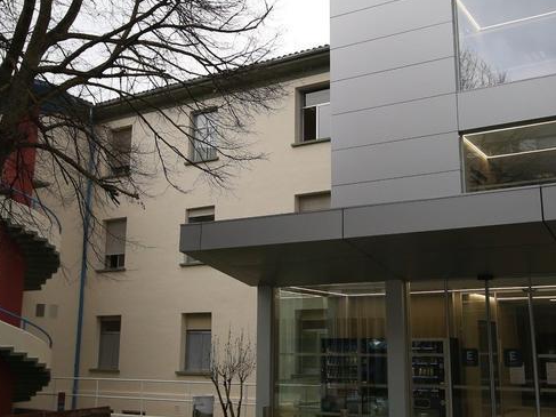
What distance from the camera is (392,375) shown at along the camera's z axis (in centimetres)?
1356

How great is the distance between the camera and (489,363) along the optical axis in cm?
1283

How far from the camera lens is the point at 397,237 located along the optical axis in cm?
1049

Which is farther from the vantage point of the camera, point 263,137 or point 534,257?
point 263,137

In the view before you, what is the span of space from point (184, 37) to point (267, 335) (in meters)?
6.73

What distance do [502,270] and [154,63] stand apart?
724 cm

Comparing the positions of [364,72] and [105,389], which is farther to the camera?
[105,389]

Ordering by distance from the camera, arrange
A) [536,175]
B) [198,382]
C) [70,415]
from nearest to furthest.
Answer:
[70,415], [536,175], [198,382]

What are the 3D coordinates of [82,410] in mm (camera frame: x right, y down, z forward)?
(-3137, 3251, 10966)

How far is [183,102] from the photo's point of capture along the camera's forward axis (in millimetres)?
12503

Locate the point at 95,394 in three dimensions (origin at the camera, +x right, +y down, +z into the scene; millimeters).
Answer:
(-5671, 5784, 21173)

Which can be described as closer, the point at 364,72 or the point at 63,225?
the point at 364,72

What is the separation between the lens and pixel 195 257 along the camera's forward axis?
12.8m

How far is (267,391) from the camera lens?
1444 cm

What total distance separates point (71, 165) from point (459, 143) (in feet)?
24.5

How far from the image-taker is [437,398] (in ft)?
43.8

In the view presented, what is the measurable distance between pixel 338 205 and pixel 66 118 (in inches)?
241

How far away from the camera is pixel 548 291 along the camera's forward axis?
1255 centimetres

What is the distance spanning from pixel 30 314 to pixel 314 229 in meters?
13.0

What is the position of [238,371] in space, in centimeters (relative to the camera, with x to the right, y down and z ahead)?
(-106, 435, 1804)

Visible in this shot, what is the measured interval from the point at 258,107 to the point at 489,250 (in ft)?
16.1

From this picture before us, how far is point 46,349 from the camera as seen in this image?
1934 cm

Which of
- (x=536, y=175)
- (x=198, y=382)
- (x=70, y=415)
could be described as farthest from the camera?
(x=198, y=382)
